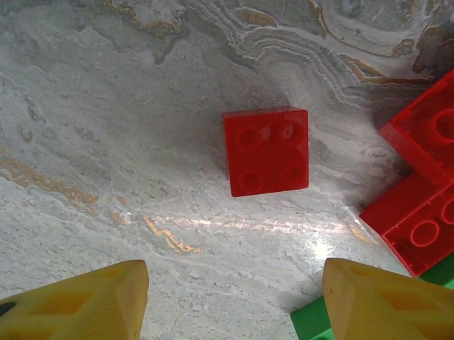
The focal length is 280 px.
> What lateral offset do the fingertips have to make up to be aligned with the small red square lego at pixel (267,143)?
1.2 cm right.
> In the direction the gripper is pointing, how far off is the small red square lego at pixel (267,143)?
3.0 cm.
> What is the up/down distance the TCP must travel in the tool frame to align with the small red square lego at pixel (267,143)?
3.6 cm up.
